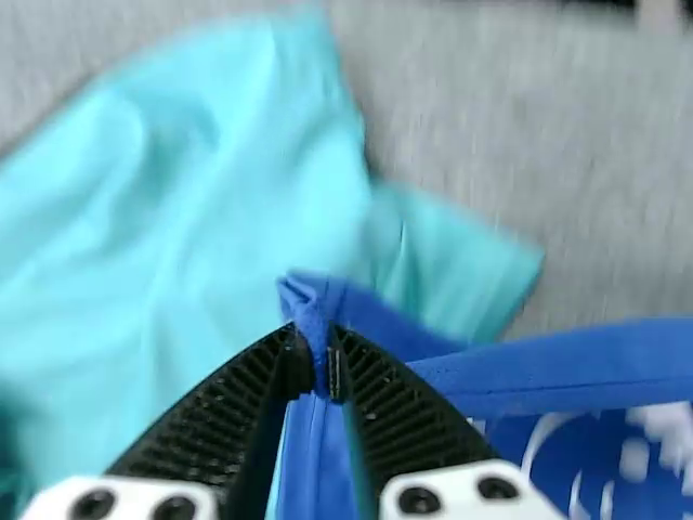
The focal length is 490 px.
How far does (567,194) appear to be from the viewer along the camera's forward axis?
0.237 metres

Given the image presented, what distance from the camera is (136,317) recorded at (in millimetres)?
230

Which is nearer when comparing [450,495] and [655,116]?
[450,495]

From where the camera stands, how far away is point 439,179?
9.58 inches

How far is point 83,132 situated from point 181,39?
0.074m

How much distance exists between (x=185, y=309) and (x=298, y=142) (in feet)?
0.320

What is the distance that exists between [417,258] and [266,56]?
130 millimetres

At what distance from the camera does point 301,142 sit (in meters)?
0.246

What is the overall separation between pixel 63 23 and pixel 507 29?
0.250 meters

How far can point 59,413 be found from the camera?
223mm

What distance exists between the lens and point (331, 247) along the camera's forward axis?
226mm

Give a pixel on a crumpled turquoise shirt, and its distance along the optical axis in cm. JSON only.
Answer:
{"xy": [141, 217], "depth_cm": 24.5}

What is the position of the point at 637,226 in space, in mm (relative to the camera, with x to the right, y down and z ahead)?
(141, -12, 231)

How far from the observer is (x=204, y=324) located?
0.225 m

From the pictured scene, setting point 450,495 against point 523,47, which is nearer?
point 450,495

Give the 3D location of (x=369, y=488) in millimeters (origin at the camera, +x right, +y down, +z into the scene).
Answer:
(6, 37, 78)

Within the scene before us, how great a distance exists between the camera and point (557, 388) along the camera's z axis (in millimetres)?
143
